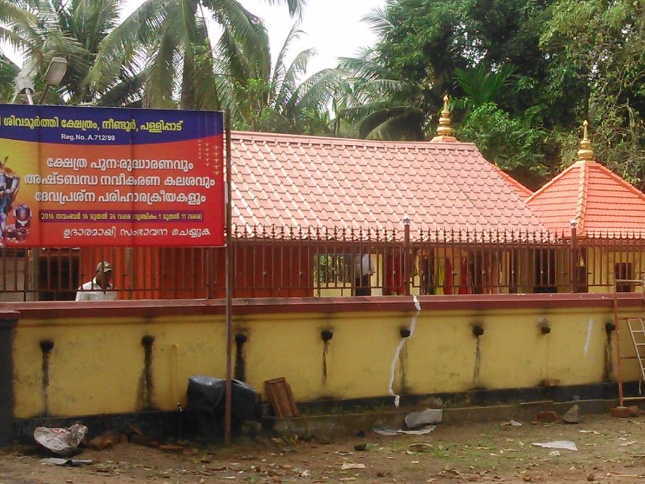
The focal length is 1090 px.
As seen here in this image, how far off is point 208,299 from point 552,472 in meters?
4.14

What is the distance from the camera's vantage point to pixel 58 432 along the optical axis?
35.1 feet

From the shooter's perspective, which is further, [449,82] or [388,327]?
[449,82]

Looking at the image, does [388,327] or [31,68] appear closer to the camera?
[388,327]

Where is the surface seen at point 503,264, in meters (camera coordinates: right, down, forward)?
(2.33, 0.29, 13.93)

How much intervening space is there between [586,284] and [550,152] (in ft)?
64.7

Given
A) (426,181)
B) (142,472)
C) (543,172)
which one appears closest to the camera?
(142,472)

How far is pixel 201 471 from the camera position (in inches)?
406

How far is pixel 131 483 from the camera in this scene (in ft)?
31.3

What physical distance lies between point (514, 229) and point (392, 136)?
731 inches

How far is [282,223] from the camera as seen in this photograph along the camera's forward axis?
54.0ft

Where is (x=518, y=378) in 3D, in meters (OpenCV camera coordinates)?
(2.53, 1.75, 13.90)

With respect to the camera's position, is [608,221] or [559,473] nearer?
[559,473]

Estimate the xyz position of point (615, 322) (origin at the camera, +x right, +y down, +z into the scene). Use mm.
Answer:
(3975, 1086, 14624)

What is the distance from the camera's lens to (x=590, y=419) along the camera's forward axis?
13.9 metres

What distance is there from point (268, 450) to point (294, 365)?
126 cm

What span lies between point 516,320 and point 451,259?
3.94 feet

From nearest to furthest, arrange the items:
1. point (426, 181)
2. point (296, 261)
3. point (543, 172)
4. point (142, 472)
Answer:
point (142, 472) → point (296, 261) → point (426, 181) → point (543, 172)

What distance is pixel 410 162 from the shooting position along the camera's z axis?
1944 centimetres

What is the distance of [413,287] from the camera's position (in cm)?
1388

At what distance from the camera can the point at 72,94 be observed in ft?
125

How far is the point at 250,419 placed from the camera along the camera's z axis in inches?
462

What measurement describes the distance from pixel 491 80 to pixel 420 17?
12.1 feet
